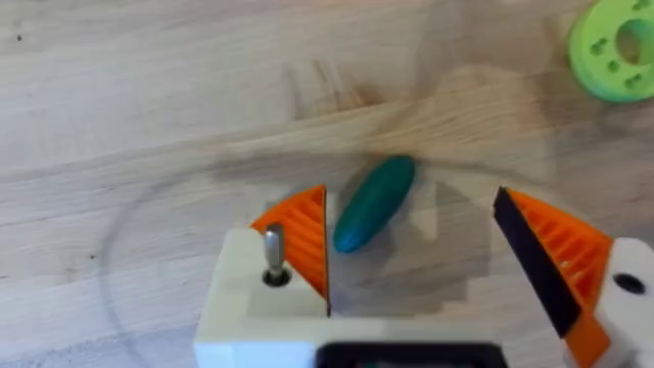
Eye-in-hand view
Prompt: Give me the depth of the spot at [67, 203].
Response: Around 29.1 centimeters.

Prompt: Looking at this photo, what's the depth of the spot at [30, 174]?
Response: Approximately 29.0 centimeters.

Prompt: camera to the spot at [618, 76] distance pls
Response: It's 29.7 centimeters away.

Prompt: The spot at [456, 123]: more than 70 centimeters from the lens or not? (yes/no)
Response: no

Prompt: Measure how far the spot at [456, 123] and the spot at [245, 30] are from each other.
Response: I'd say 18.9 centimeters.

